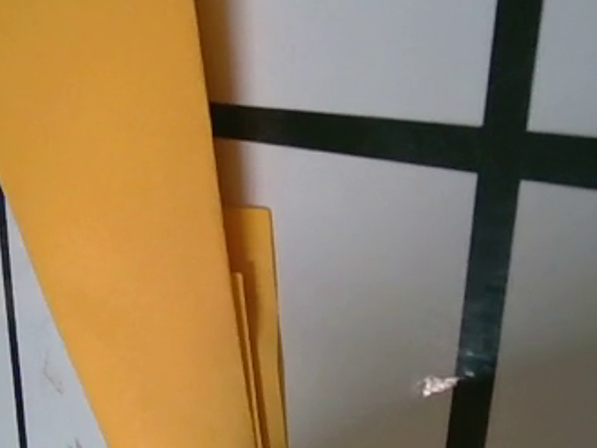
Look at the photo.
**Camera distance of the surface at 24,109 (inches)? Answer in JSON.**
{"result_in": 4.0}

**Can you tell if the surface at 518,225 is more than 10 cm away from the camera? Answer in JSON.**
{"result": false}

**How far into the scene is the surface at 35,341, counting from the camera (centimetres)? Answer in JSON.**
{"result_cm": 13.2}

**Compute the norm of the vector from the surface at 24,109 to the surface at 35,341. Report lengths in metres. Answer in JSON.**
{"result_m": 0.051}

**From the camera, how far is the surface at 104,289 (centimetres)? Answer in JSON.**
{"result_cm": 10.0}

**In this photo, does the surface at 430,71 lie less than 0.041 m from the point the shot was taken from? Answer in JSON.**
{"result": false}

